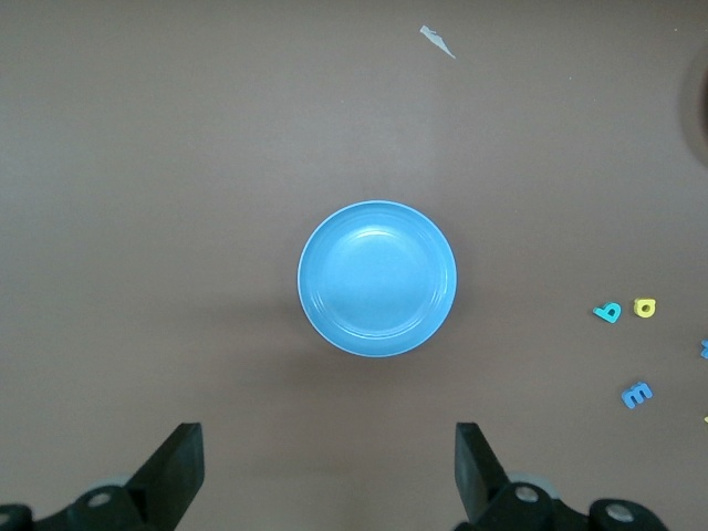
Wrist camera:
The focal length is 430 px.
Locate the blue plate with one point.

(x=376, y=279)

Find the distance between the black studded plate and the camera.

Not in view.

